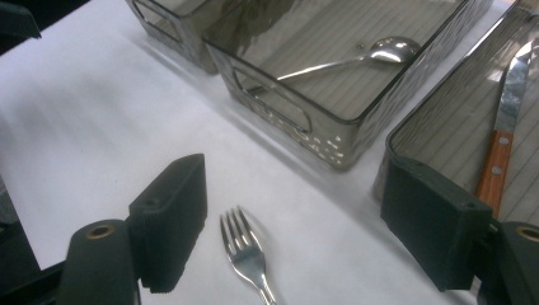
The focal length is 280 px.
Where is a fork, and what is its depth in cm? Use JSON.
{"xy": [242, 245], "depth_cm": 20.6}
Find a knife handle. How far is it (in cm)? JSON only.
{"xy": [488, 192], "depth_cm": 19.4}
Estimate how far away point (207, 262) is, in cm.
21.7
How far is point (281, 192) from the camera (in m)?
0.23
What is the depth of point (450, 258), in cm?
6.8
